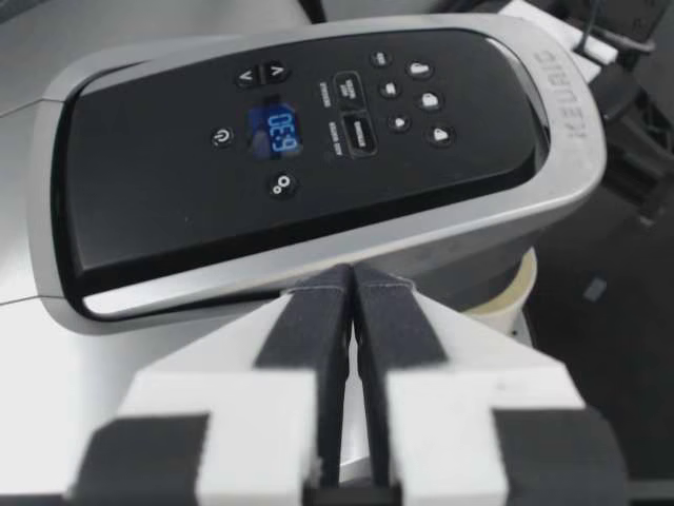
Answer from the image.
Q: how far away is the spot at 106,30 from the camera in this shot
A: about 0.301 meters
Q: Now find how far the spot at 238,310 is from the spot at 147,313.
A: about 0.031 meters
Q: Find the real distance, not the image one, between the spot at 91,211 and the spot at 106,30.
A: about 0.107 meters
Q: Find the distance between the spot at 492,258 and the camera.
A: about 0.261 meters
